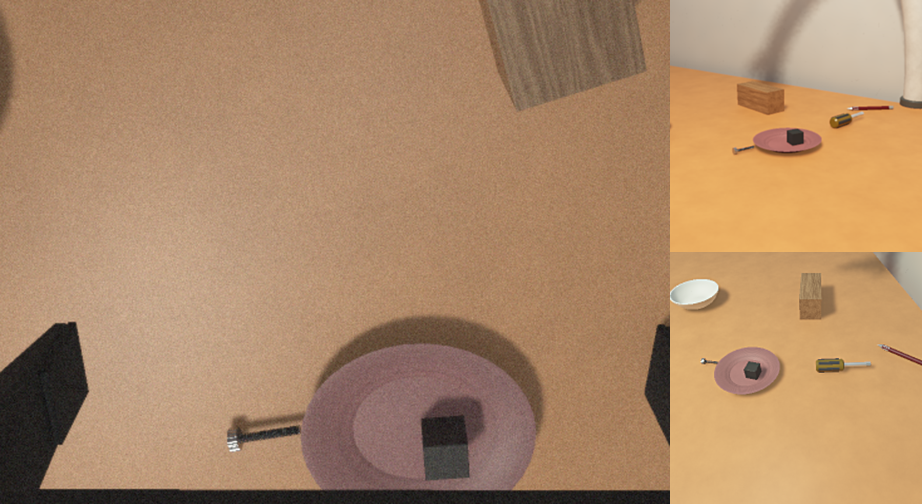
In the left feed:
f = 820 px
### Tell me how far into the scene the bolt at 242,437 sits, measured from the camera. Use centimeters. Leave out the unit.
50.4

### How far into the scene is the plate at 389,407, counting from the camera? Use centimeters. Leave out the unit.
49.5

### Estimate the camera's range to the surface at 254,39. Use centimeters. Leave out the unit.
39.9

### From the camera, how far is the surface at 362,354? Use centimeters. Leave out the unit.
48.3

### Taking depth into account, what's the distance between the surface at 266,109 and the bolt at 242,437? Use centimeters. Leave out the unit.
20.6

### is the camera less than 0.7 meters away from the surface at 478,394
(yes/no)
yes

